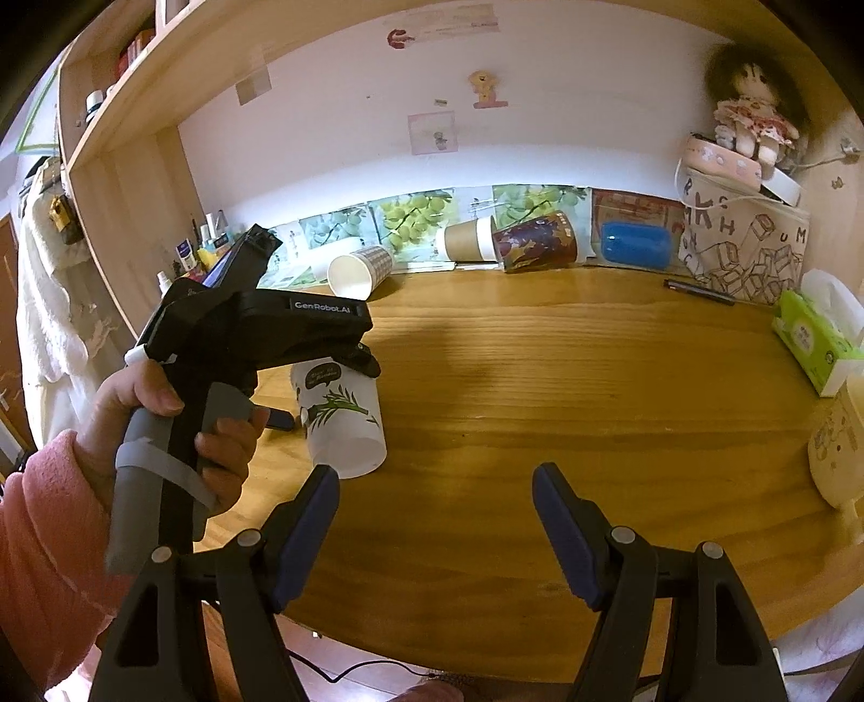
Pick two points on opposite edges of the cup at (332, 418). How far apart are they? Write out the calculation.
Physical size ≈ 5.4 cm
Endpoints: (302, 424), (380, 411)
Apparent size = √((380 − 302)² + (424 − 411)²) = 79 px
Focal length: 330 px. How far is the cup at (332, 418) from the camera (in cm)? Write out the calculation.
Distance from the camera = focal length × physical size ÷ apparent size = 330 × 5.4 ÷ 79 = 22.6 cm
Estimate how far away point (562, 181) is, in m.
0.42
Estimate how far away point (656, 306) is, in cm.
33.8
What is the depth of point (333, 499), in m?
0.11
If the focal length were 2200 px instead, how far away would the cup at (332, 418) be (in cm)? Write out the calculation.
Distance from the camera = focal length × physical size ÷ apparent size = 2200 × 5.4 ÷ 79 = 150.4 cm
